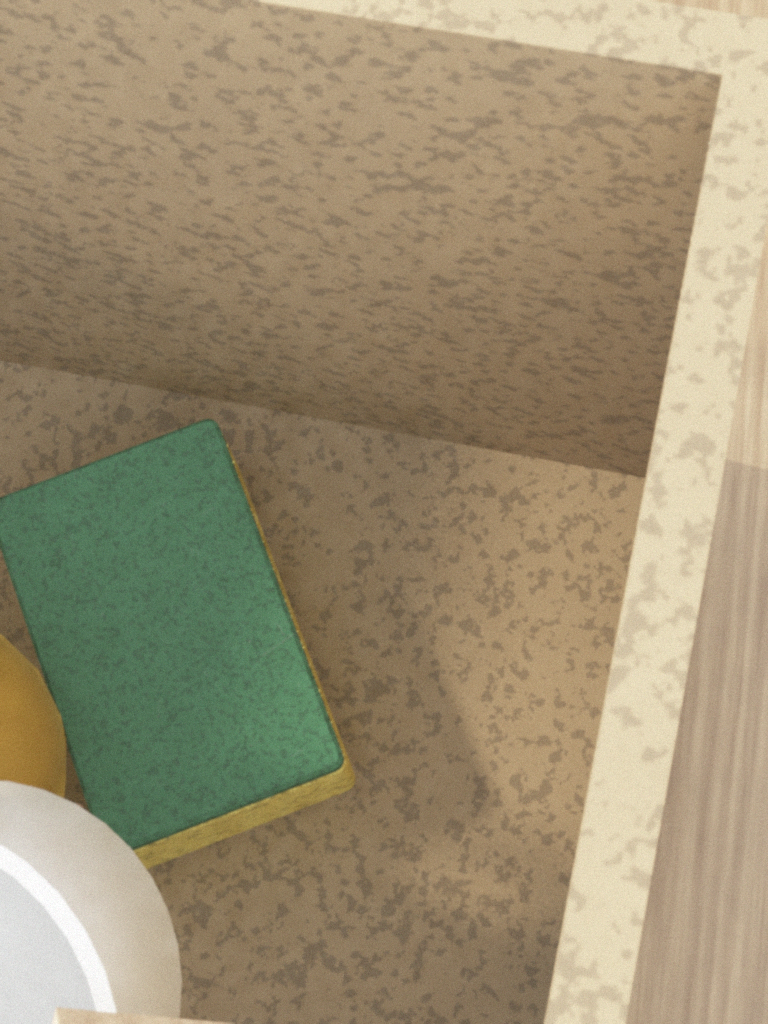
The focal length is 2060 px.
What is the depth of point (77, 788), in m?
0.51
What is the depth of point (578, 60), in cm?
31.9
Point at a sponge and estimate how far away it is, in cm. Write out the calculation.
Location: (170, 645)
Edge pixels: (96, 460), (237, 833)
Size in pixels = √((237 - 96)² + (833 - 460)²) = 399 px
Actual size ≈ 9.5 cm
Depth = focal length × actual size / size in pixels = 2060 × 9.5 / 399 = 49.0 cm
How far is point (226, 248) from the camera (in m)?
0.43
